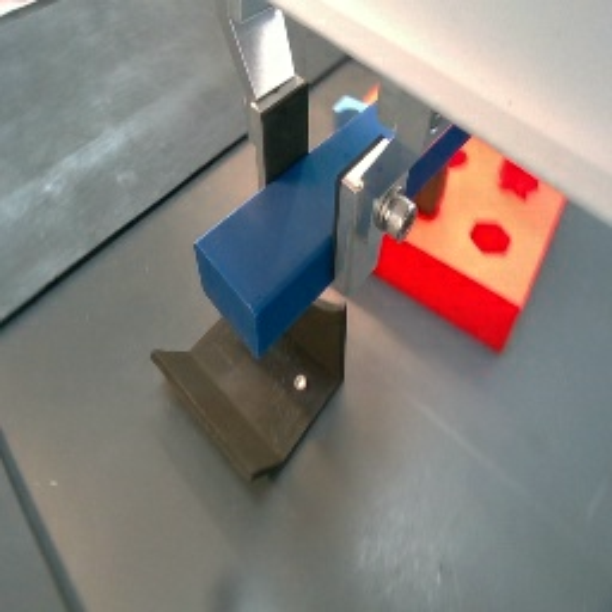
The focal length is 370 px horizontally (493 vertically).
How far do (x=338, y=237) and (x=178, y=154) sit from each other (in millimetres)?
406

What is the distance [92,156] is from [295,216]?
1.284 feet

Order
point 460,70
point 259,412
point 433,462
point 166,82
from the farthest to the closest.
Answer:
point 166,82 > point 259,412 > point 433,462 > point 460,70

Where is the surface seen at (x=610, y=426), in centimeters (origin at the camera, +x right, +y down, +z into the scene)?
(24.1, 7.0, 28.6)

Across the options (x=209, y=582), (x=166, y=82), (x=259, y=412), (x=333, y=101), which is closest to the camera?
(x=209, y=582)

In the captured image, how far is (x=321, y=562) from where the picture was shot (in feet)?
0.829

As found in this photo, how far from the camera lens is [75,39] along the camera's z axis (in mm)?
429

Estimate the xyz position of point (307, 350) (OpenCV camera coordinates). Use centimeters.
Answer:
(0.7, 2.9, 32.8)

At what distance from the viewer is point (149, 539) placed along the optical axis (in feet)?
0.876

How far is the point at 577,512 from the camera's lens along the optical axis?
0.844 ft

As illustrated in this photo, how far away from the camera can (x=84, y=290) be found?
39.5 cm

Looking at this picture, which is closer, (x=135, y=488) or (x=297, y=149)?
(x=297, y=149)

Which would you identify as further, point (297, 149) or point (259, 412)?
point (259, 412)

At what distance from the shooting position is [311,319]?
297 mm

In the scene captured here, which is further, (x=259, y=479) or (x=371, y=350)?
(x=371, y=350)

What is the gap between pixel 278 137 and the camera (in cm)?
13.2

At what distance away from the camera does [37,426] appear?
318mm

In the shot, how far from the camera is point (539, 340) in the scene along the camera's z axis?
0.328 meters

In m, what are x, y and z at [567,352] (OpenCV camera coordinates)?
(0.233, 0.030, 0.320)

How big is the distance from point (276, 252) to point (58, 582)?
0.262m

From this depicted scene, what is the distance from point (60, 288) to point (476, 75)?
17.46 inches

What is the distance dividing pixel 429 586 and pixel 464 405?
11.1 centimetres

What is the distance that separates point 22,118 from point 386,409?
43.6 cm
